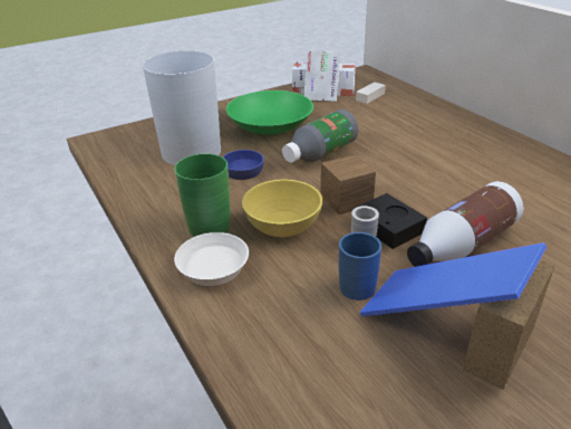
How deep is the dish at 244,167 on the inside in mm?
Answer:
16 mm
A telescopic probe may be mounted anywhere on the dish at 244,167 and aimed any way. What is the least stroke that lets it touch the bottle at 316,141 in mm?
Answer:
32 mm
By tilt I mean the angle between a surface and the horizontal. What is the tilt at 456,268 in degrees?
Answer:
36°
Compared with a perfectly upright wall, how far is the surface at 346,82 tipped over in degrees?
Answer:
0°
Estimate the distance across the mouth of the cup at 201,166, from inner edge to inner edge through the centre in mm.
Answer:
68 mm
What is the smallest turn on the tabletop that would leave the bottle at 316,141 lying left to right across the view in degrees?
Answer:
44°
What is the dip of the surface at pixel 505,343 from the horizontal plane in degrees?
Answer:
90°
